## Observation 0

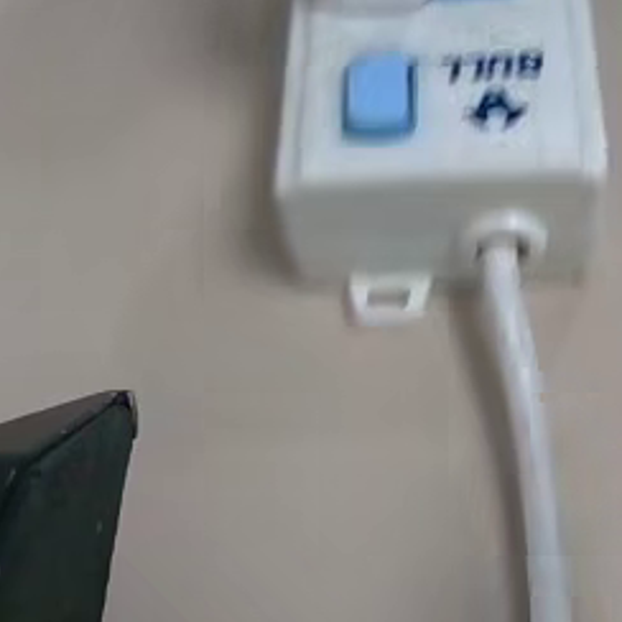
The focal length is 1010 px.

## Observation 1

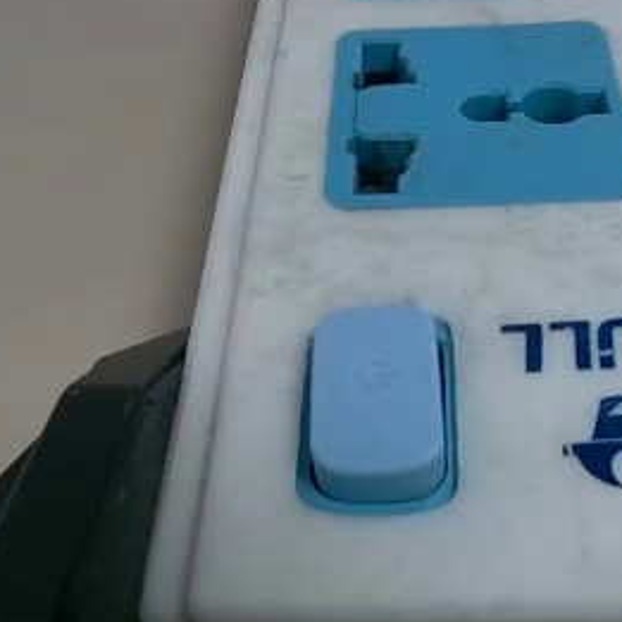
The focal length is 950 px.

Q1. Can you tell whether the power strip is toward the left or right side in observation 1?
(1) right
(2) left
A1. 1

